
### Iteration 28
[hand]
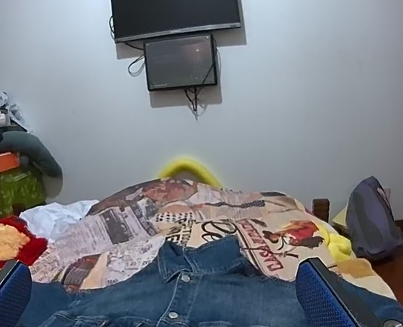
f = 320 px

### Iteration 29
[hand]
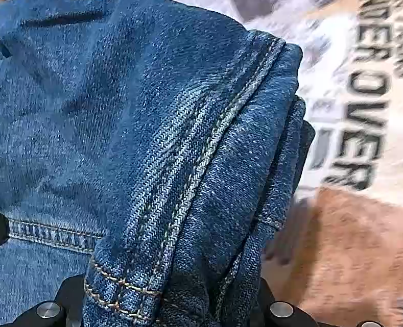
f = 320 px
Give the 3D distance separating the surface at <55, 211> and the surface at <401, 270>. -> ~0.2 m.
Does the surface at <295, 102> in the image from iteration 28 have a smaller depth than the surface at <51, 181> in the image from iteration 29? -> Nope.
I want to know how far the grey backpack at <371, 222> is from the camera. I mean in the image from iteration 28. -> ~1.5 m.
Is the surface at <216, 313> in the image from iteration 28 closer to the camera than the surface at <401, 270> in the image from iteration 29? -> Nope.
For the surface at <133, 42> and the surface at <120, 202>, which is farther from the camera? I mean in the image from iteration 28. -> The surface at <133, 42>.
